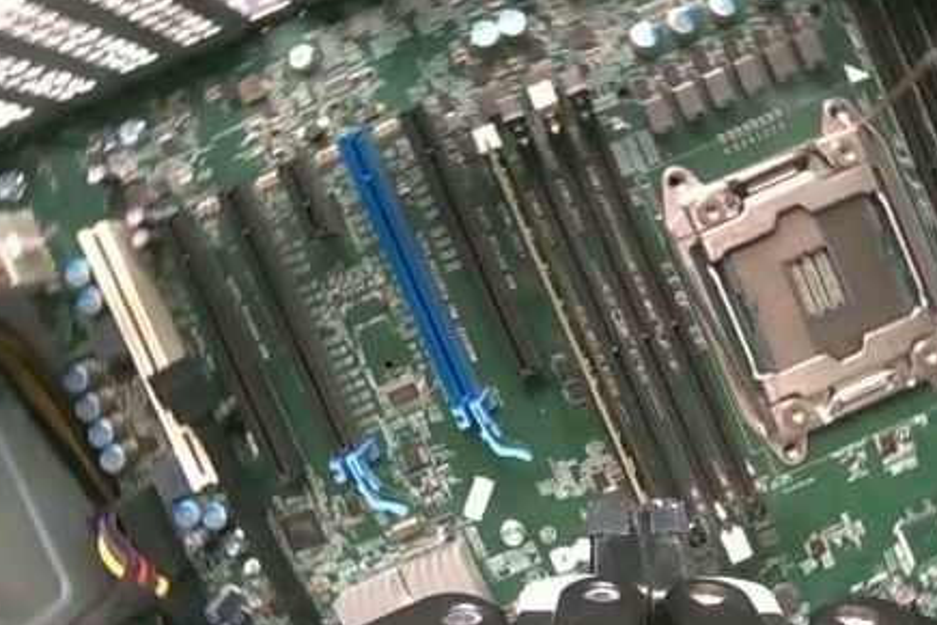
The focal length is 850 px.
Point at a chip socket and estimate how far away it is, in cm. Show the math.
Pixel: (804, 248)
Edges: (767, 162), (869, 404)
Apparent size = sqrt((869 - 767)^2 + (404 - 162)^2) = 263 px
Actual size ≈ 8.3 cm
Depth = focal length * actual size / apparent size = 850 * 8.3 / 263 = 26.8 cm
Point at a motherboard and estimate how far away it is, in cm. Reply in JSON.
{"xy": [668, 192], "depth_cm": 26.9}
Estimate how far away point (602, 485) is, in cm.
27.2
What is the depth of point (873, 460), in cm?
27.4
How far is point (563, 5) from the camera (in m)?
0.268
